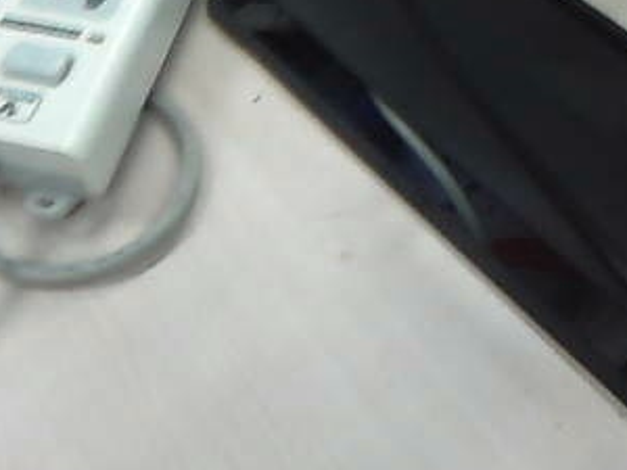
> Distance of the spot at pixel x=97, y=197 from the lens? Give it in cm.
It's roughly 33.4 cm from the lens.
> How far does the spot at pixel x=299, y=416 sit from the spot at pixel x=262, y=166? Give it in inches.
Looks like 3.7 in.
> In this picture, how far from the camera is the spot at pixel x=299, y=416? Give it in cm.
Its depth is about 29.2 cm.
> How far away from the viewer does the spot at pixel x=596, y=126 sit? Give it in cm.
It's roughly 32.9 cm from the lens.
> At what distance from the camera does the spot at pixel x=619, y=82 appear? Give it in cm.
Close to 34.0 cm.
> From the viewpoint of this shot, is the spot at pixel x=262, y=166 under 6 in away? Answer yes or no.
No.
